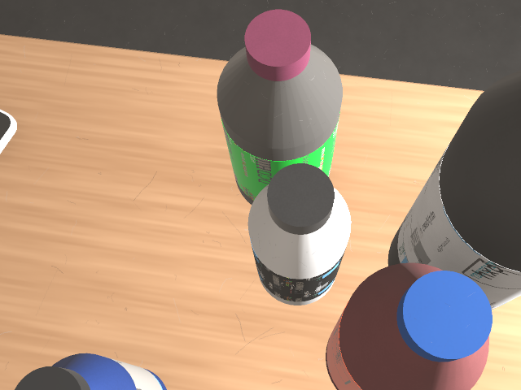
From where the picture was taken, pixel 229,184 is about 43.5 cm away.
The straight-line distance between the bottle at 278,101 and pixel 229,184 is 14.3 cm.
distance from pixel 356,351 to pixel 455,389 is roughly 4.1 cm
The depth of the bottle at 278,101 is 30.0 cm.
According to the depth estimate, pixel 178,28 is 131.4 cm from the camera.
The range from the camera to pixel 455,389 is 24.9 cm.
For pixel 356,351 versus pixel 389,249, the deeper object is pixel 389,249.
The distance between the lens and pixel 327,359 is 37.3 cm.
